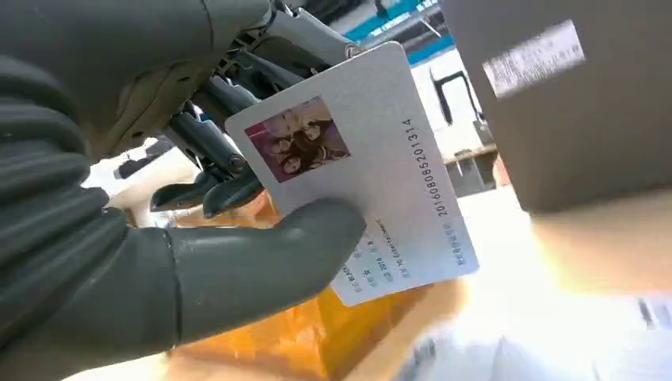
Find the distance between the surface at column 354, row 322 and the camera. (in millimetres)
175 millimetres or so.
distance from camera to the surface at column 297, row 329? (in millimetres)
It's about 165 millimetres away.
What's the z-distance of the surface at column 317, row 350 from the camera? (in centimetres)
Close to 15.6 centimetres.
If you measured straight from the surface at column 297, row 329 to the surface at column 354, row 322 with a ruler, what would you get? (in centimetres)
Approximately 3.0 centimetres.
